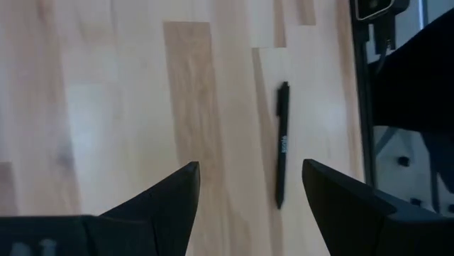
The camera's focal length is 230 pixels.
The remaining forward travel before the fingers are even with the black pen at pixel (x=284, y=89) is 0.156 metres.
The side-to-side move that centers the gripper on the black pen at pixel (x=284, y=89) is 0.050 metres right.
